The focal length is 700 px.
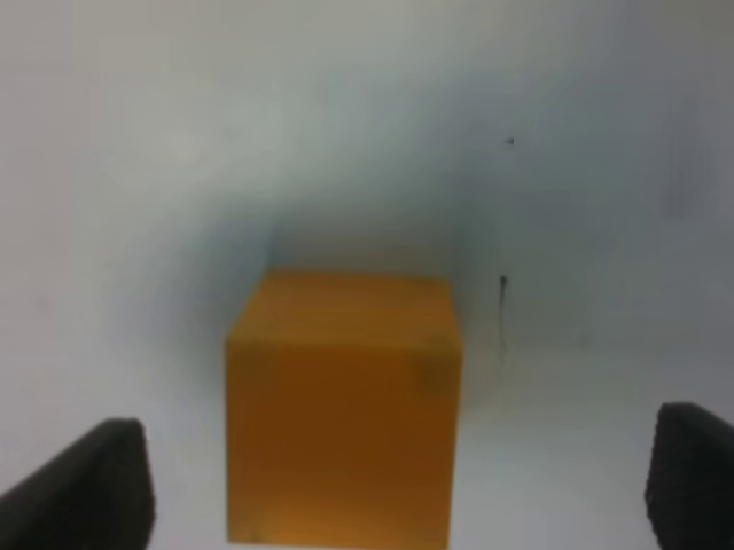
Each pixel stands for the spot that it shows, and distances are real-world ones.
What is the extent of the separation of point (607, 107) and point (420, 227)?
0.146 ft

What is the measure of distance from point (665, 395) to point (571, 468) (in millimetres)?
26

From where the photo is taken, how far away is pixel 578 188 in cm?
14.5

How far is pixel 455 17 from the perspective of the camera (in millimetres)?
138

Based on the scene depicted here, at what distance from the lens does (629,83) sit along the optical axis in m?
0.141

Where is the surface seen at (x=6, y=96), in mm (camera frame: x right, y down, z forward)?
(-74, -36, 143)

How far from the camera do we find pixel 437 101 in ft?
0.466

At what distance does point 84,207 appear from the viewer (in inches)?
5.83

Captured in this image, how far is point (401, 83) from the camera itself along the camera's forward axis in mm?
141

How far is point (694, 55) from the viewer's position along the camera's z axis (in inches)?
5.48

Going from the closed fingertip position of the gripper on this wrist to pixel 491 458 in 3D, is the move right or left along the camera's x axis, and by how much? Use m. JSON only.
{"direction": "right", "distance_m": 0.025}

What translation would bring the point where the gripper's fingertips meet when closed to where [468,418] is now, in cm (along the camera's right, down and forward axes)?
(2.0, 0.2, 3.8)

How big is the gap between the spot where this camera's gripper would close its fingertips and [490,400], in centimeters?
4.4

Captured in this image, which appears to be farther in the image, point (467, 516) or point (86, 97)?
point (467, 516)

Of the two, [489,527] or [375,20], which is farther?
[489,527]

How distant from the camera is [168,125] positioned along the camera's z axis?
5.67 inches

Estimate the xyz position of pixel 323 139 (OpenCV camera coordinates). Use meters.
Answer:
(-0.009, -0.028, 0.144)

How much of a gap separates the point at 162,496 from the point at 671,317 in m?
0.121

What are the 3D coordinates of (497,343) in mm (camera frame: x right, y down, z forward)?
(28, 15, 153)

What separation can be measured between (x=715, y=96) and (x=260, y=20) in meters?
0.092

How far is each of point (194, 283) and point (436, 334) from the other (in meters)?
0.060

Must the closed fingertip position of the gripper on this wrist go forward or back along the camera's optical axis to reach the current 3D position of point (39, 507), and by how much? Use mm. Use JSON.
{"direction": "back", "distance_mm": 31}

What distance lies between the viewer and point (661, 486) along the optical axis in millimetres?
116

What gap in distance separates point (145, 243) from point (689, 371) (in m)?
0.121
